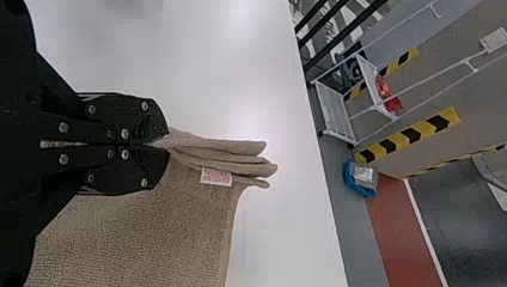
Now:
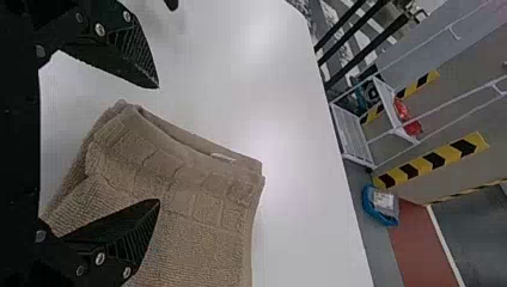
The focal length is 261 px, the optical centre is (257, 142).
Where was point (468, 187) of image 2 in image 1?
[441, 160]
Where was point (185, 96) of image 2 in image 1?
[164, 70]
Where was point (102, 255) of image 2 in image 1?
moved
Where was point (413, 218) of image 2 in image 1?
[390, 190]
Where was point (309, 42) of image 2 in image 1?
[287, 18]
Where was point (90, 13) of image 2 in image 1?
moved
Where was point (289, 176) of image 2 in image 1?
[263, 144]
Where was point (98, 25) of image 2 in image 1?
moved
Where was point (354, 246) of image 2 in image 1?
[320, 206]
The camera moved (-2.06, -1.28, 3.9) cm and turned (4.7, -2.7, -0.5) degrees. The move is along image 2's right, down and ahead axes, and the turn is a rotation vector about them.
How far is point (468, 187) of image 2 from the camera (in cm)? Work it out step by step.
Match in image 1: (441, 160)
Lens distortion: small
Corrected for the turn = (441, 160) rotated by (-4.7, 2.7, 0.5) degrees = (462, 184)
Disparity in x = 462 - 468 = -6 px, too small to triangulate
Depth by eye ≈ 206.6 cm
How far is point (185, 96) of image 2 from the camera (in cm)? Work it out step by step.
Match in image 1: (164, 70)
Lens distortion: small
Corrected for the turn = (164, 70) rotated by (-4.7, 2.7, 0.5) degrees = (180, 93)
Disparity in x = 180 - 185 = -5 px, too small to triangulate
Depth by eye ≈ 37.2 cm
